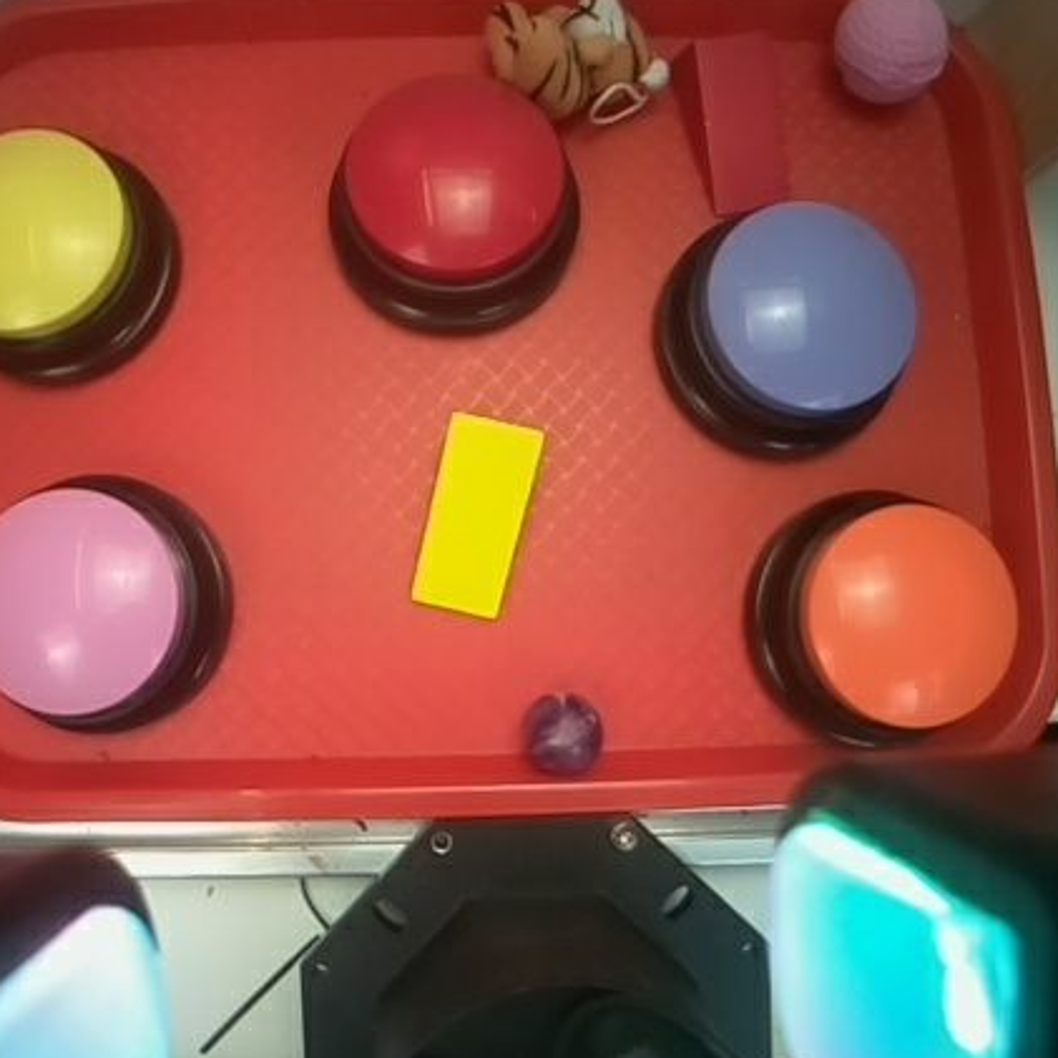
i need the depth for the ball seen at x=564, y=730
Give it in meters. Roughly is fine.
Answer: 0.26
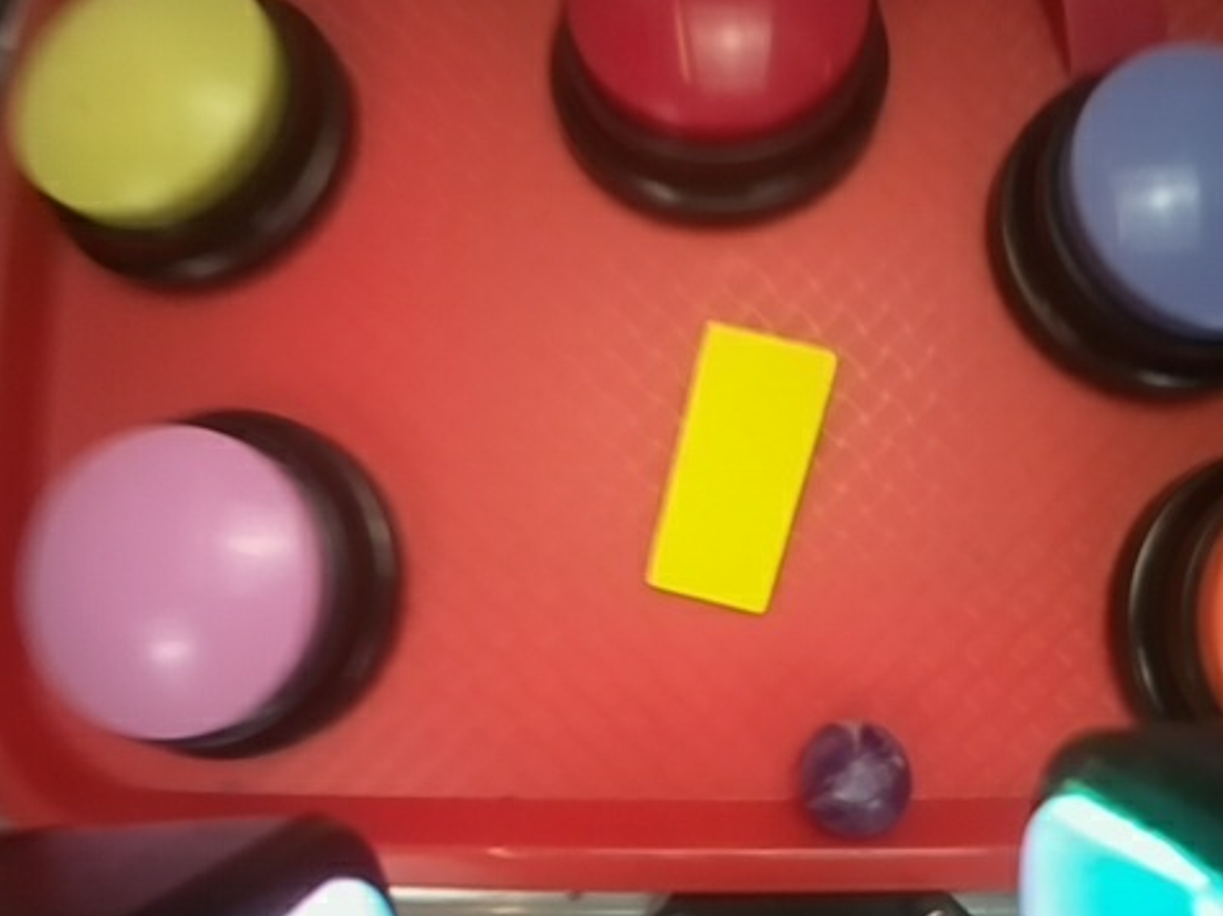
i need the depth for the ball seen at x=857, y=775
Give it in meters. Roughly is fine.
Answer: 0.19
